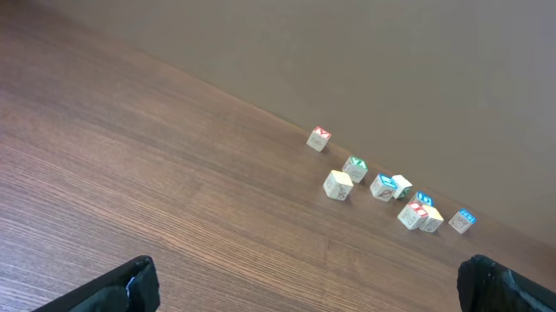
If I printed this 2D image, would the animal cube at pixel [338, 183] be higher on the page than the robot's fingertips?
yes
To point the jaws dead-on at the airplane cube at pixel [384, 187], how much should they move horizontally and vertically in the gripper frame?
right 114 mm, then down 197 mm
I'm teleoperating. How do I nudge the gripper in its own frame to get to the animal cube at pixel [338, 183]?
right 34 mm, then down 158 mm, then forward 324 mm
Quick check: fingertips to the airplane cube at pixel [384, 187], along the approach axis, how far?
378 mm
